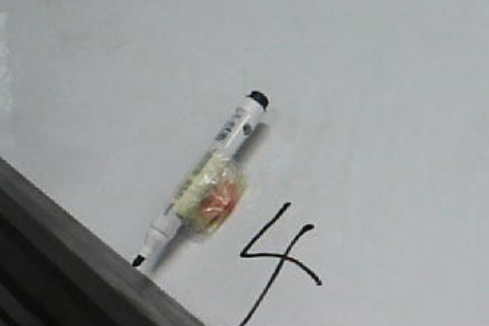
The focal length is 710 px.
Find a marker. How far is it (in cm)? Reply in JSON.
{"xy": [205, 195], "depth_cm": 42.7}
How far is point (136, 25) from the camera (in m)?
0.58
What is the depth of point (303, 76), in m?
0.46
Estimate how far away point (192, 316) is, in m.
0.40
